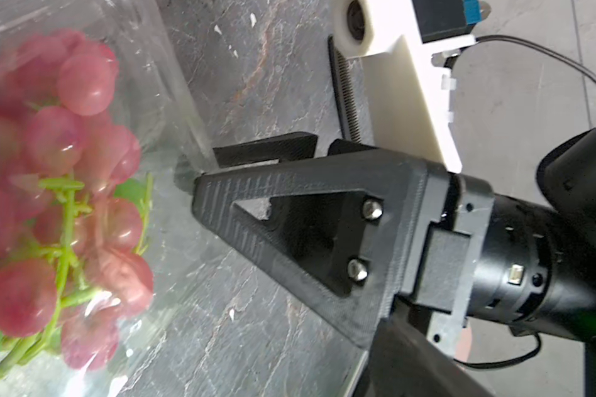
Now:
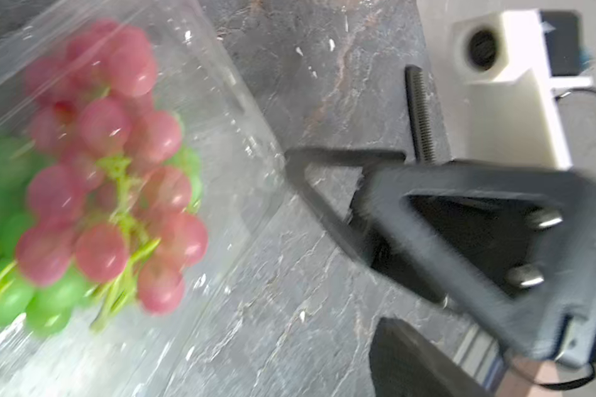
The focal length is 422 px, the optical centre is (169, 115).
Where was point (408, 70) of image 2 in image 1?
[331, 39]
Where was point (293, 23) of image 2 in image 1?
out of view
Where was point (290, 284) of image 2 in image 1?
[217, 283]
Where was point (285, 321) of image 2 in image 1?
[213, 324]
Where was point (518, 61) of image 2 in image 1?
moved
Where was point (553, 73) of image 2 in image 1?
moved
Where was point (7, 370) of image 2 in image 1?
out of view
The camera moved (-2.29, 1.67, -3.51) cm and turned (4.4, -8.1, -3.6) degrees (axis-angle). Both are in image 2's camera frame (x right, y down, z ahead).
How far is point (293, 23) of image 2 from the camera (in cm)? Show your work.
Match in image 1: out of view, so can't triangulate
Depth ≈ 33.2 cm
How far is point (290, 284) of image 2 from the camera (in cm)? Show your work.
Match in image 1: (217, 283)
Lens distortion: small, but non-square pixels can throw off triangulation
Depth ≈ 30.0 cm
